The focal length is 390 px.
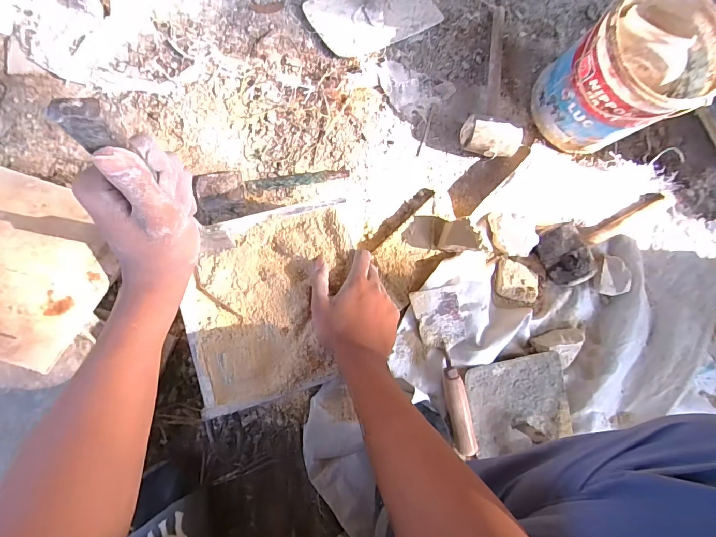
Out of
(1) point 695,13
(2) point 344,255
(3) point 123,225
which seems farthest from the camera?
(1) point 695,13

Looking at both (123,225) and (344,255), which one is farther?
(344,255)

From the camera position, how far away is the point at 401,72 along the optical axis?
0.686 m

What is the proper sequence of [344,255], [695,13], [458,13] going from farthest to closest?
[458,13] > [695,13] > [344,255]

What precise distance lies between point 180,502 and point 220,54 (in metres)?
0.693

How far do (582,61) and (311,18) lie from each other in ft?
1.424

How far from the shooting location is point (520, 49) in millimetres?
729

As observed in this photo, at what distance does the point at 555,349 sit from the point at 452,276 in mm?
207

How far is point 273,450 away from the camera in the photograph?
0.599 meters

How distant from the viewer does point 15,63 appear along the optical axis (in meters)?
0.583

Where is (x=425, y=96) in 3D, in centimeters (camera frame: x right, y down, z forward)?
(11.8, -30.4, 69.4)

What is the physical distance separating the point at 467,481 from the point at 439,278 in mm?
353

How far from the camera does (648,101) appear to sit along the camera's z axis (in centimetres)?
54.1

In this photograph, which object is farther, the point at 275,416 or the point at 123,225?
the point at 275,416

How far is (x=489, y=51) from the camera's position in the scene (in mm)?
710

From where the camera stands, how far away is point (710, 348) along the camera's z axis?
2.331ft

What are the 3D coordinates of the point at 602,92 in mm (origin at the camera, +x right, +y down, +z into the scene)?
(349, -253, 574)

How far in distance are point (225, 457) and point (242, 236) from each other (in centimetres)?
33.6

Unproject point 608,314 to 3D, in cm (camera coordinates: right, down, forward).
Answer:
(43.2, 8.0, 70.0)

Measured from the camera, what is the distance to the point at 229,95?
25.22 inches

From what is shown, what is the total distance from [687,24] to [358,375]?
0.681 metres

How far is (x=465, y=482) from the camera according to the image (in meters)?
0.312

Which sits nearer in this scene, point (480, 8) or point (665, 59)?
point (665, 59)
